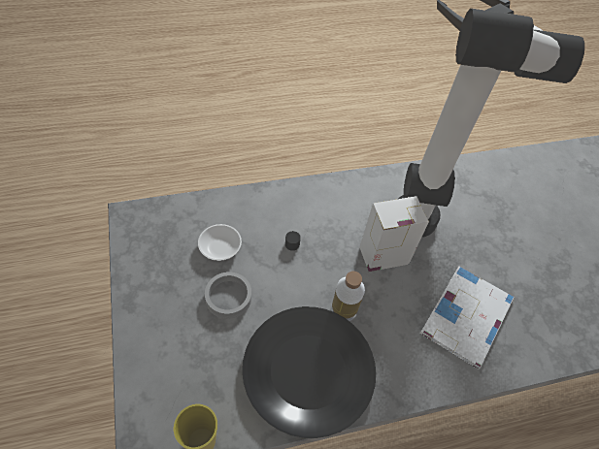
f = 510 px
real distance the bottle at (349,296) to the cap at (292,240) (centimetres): 20.4
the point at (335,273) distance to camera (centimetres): 107.7
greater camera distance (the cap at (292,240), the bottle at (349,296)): cap
